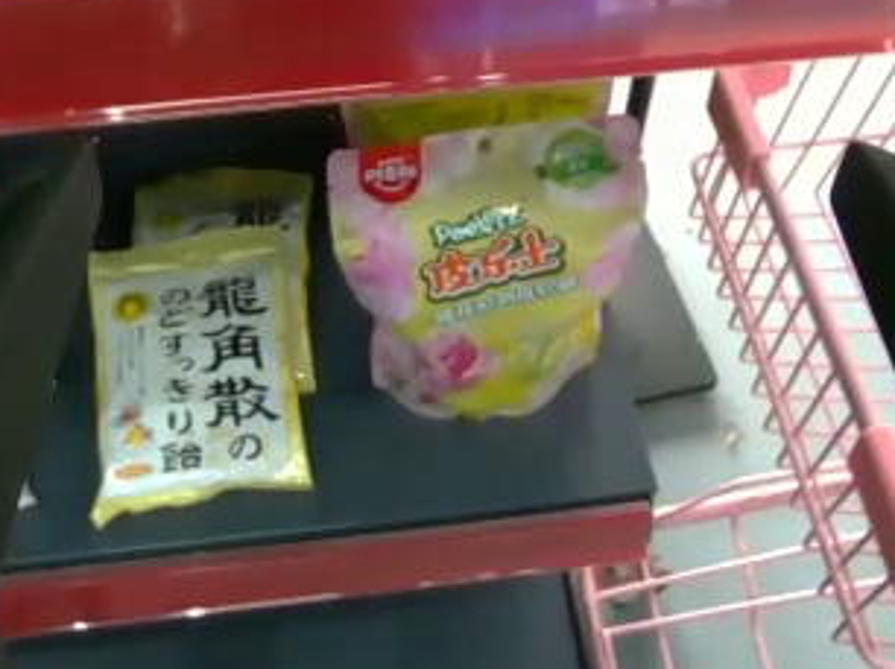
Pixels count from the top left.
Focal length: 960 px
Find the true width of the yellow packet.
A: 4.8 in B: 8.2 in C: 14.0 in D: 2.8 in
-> A
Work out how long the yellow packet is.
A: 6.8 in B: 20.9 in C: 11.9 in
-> A
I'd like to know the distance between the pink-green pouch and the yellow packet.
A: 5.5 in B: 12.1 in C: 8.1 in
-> C
